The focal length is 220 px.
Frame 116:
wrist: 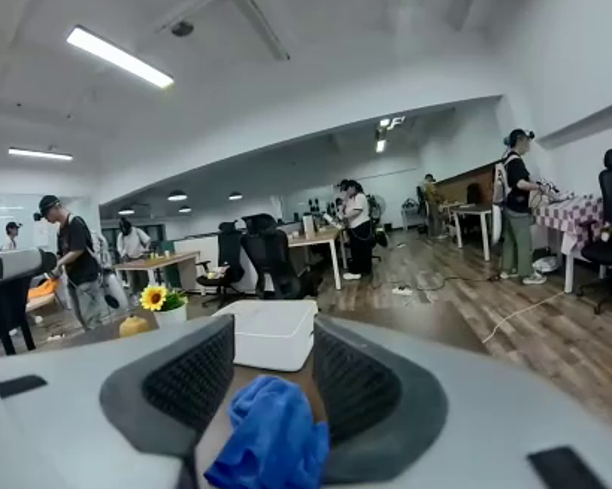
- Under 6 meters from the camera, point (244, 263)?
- Yes
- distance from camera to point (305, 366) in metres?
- ~0.47 meters
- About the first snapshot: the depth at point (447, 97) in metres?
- ~2.16 meters
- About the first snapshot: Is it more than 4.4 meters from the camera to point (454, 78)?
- No
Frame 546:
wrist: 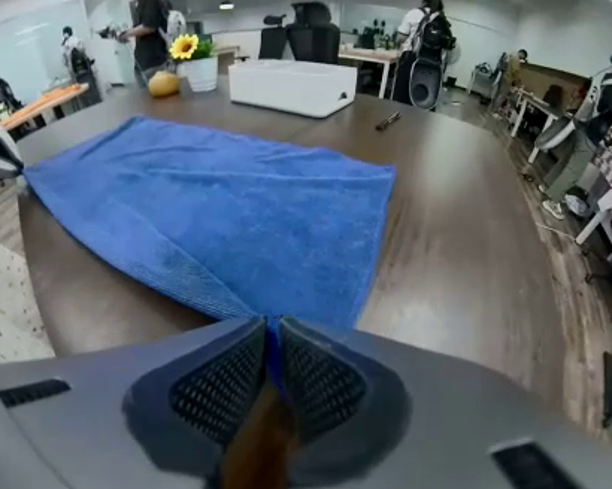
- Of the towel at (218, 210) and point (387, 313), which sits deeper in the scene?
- The towel at (218, 210)
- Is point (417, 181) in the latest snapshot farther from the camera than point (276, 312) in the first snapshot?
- No
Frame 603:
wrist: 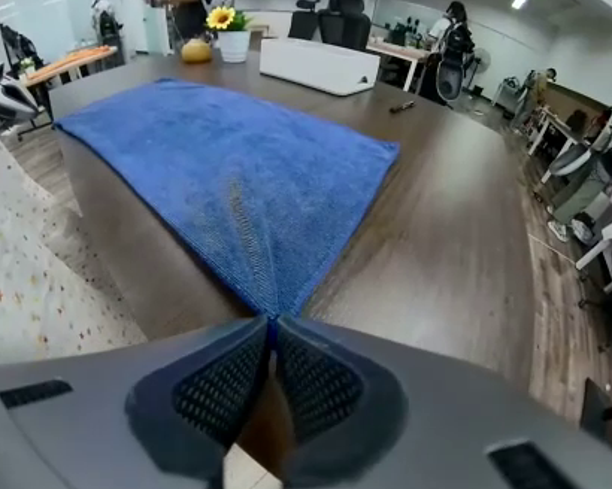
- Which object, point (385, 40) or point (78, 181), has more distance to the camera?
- Point (385, 40)
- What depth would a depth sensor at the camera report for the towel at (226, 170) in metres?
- ~0.19 meters
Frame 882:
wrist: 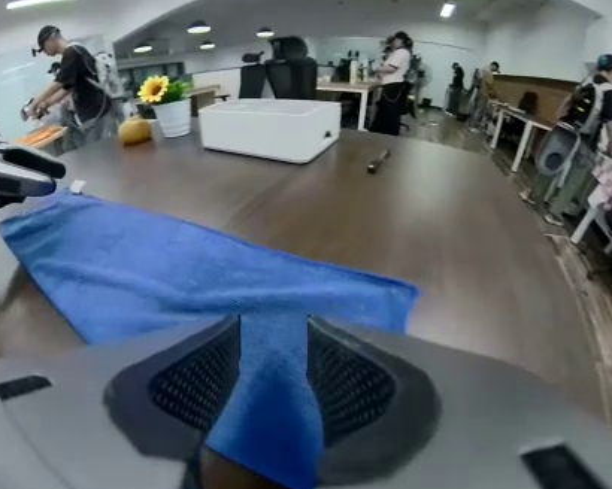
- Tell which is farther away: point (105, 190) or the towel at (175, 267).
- Point (105, 190)
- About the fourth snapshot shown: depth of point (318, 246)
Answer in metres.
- ~0.22 meters
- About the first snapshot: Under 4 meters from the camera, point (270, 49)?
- Yes
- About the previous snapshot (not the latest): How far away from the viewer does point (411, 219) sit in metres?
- ~0.21 meters
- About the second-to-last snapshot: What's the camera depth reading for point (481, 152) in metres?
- ~0.36 meters
